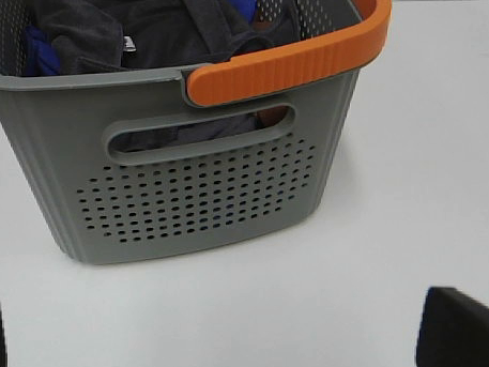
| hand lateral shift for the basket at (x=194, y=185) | left by 0.9 cm |
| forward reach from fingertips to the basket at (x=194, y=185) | 23.6 cm |
